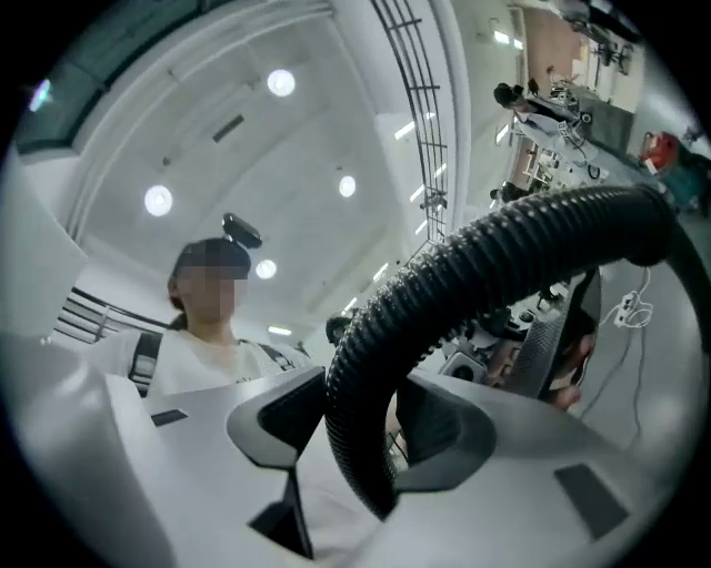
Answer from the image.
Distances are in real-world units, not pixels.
The straight-line distance between the point at (x=323, y=191) and the point at (x=330, y=133) is 166 centimetres.
The straight-line distance between the point at (x=427, y=174) and the point at (x=428, y=162) is 43 centimetres.
The straight-line distance between the point at (x=306, y=263) and the point at (x=298, y=219) is 153 centimetres.
Between the point at (x=306, y=263) and the point at (x=427, y=174), the one that lies farther from the camera is the point at (x=306, y=263).
